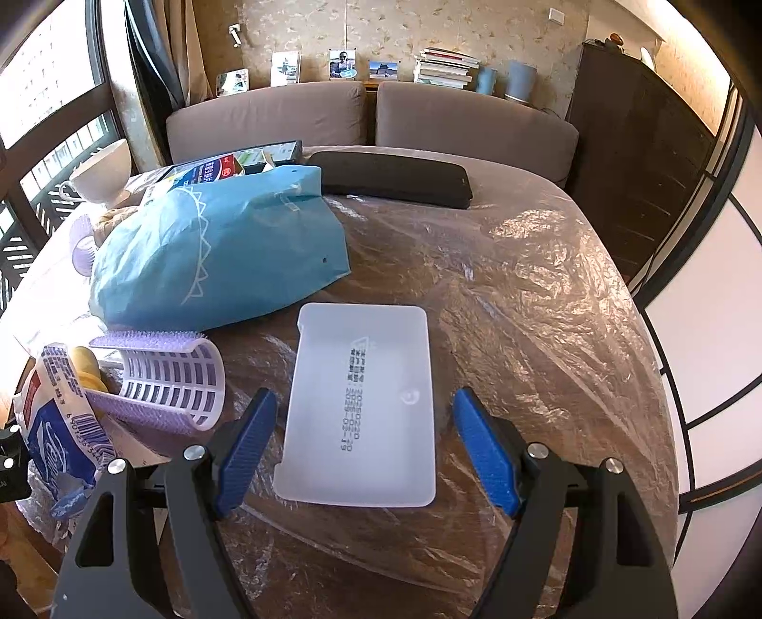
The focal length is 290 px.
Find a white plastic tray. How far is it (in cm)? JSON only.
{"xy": [358, 445], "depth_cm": 9.9}
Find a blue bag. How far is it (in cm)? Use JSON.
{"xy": [231, 250], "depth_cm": 11.4}
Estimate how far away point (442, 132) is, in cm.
97.0
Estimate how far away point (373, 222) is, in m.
0.182
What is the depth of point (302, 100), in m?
0.887
